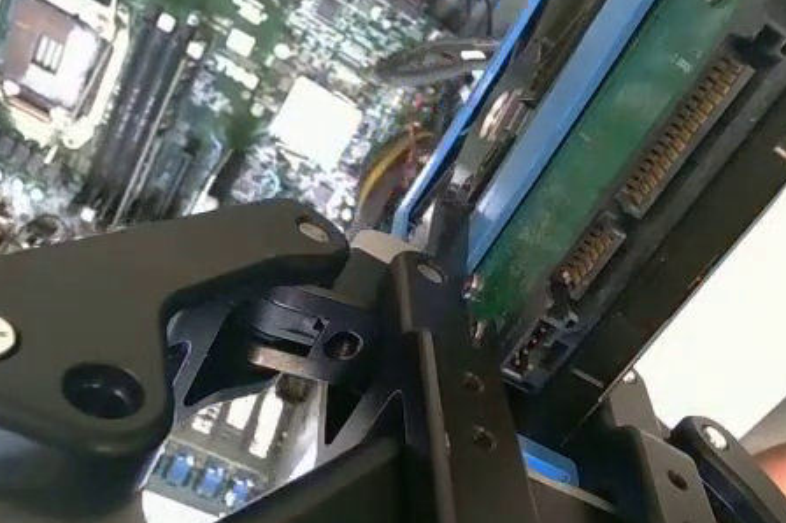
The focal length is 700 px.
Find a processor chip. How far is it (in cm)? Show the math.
Location: (318, 121)
Edges: (283, 105), (348, 143)
Apparent span = √((348 − 283)² + (143 − 105)²) = 75 px
Actual span ≈ 4.8 cm
Distance = focal length × actual span / apparent span = 700 × 4.8 / 75 = 44.8 cm
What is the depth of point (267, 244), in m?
0.102
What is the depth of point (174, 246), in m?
0.090
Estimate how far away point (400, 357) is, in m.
0.098
